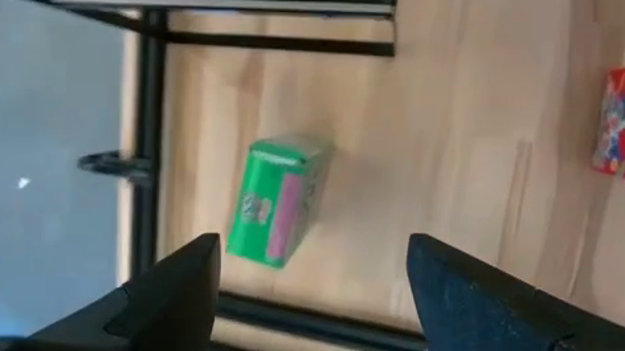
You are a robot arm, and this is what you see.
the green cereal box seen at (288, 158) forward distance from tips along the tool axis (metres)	0.149
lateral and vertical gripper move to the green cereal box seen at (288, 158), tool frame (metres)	left by 0.006 / down by 0.020
